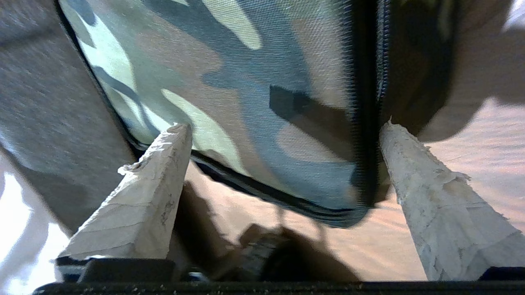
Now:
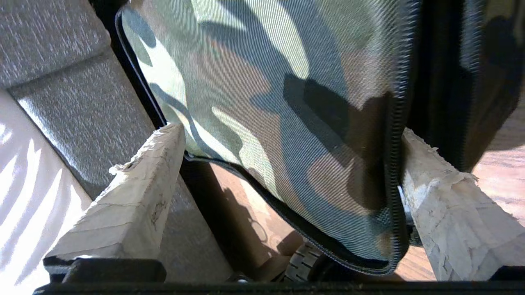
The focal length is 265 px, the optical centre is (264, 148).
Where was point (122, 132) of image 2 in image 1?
[72, 117]
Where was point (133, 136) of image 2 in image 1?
[85, 122]
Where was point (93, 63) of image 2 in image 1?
[38, 40]
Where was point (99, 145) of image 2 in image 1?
[44, 130]
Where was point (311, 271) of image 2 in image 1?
[266, 262]
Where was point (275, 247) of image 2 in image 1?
[235, 240]
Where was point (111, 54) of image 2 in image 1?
[60, 31]
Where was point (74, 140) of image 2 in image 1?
[14, 123]
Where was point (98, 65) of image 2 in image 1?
[44, 42]
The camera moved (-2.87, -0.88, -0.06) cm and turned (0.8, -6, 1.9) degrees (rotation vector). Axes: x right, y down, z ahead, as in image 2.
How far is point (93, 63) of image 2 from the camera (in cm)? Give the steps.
Same point in image 1: (38, 40)
Lens distortion: small
With the camera's turn undone = (38, 40) rotated by (-0.8, 6, -1.9) degrees = (80, 59)
Shift in x = 80 - 93 = -13 px
Pixels from centre = 80 - 264 = -184 px
Depth = (focal length * move right - pixels from centre * move ahead) / shift = (265 * (-2.87) - (-184) * (-0.06)) / (-13) = (-760.55 - 11.04) / (-13) = -771.59 / (-13) = 59.4 cm
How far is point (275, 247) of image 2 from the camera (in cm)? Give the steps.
Same point in image 1: (235, 240)
Lens distortion: small
With the camera's turn undone = (235, 240) rotated by (-0.8, 6, -1.9) degrees = (266, 244)
Shift in x = 266 - 275 = -9 px, too small to triangulate
Estimated depth ≈ 79.8 cm
